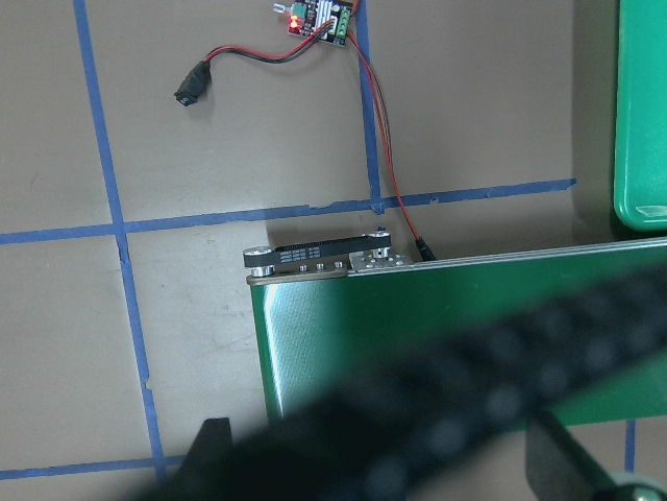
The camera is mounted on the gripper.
1. tcp to the green tray at (640, 180) along the approach axis, how far
Report lengths in millimeters. Digits only.
295
2. what in-plane offset gets the end effector aligned with the green tray at (640, 180) in the wrist cam view
Report lengths in millimeters. Digits only. Use signs: + is right and up.
263, 91
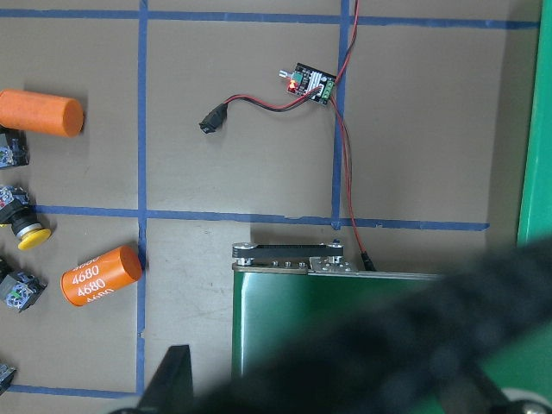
3. tcp to the yellow cap at (35, 237) along the approach axis, how far
Report lengths in millimeters. Digits only.
314
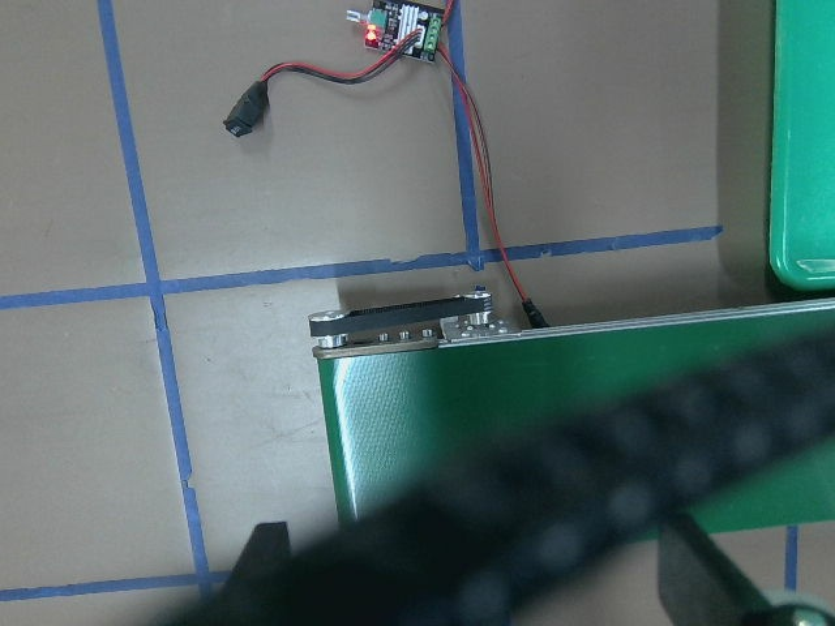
4. tcp to the green tray at (801, 247) along the approach axis, how far
Report lengths in millimeters. Digits only.
297
